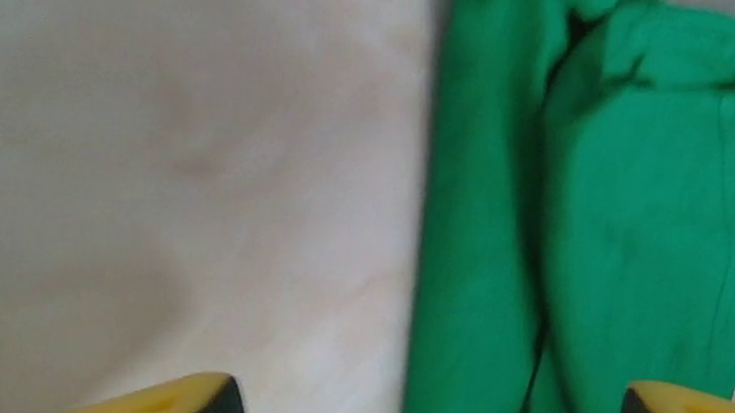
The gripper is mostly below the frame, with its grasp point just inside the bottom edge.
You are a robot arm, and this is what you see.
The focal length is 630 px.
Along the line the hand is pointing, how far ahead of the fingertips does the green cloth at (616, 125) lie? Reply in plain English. Ignoring sideways offset, the green cloth at (616, 125) is ahead of the fingertips along the gripper's axis by 8.2 cm.
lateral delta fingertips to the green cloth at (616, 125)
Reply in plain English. For the fingers to line up with the green cloth at (616, 125), the hand should shift 4.7 cm right.
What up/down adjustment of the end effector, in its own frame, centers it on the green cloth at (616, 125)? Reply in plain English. Relative to where the jaws point in the wrist view, the green cloth at (616, 125) is 1.4 cm up.
